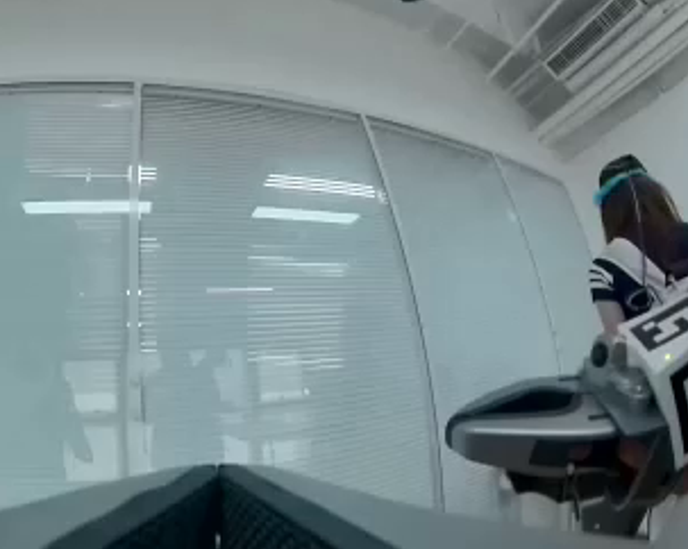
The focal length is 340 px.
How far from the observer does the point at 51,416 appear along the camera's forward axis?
0.606m

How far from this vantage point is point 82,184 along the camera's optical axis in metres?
0.858

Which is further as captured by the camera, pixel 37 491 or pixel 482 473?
pixel 482 473

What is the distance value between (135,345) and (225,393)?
296 mm

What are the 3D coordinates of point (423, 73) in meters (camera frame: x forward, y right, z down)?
(2.221, 0.587, -1.305)

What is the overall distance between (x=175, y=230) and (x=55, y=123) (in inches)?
24.73

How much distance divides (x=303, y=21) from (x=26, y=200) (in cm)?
182.5

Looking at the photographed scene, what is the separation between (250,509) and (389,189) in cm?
155.8

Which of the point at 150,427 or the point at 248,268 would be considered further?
the point at 248,268

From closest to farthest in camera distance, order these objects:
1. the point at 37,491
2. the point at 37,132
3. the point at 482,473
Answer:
1. the point at 37,491
2. the point at 37,132
3. the point at 482,473

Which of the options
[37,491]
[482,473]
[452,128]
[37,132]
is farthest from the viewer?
[452,128]

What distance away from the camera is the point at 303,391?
103.0 cm

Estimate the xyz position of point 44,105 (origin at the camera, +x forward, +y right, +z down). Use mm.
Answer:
(863, -1027, -672)

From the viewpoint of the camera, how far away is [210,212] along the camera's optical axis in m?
1.068

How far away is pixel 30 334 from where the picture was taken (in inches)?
25.08

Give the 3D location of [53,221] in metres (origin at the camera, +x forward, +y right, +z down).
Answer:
(0.768, -0.843, -0.183)

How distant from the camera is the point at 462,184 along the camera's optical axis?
1893 mm

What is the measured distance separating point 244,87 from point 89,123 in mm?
662

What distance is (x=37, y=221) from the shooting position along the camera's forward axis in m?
0.739

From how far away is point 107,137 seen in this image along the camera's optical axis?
964mm

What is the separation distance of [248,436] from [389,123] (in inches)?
62.10

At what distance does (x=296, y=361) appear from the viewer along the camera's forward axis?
1.051 meters
